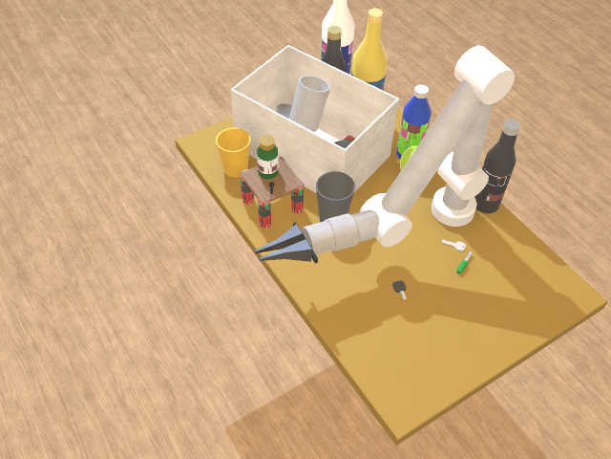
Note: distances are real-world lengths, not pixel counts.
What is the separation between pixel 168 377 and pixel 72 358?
317 mm

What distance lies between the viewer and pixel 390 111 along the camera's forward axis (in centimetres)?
143.5

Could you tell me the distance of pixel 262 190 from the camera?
1.387m

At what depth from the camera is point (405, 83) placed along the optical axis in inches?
118.40

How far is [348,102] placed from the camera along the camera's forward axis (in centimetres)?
153.9

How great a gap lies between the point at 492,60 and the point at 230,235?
1466mm

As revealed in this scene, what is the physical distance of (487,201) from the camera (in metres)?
1.438

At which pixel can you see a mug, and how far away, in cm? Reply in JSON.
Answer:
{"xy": [309, 101], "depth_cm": 142.2}

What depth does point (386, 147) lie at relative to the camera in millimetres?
1522

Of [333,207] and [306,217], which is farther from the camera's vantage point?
[306,217]

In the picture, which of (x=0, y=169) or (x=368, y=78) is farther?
(x=0, y=169)

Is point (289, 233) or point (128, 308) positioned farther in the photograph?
point (128, 308)

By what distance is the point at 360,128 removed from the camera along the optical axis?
5.152ft

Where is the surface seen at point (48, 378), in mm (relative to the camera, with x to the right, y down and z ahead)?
(-793, 457, 2087)

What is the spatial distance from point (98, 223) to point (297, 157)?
1268mm

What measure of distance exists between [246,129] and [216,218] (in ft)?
3.383

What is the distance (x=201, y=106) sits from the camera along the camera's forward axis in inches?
113.59

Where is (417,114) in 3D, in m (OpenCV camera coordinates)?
(0.240, -0.247, 1.453)
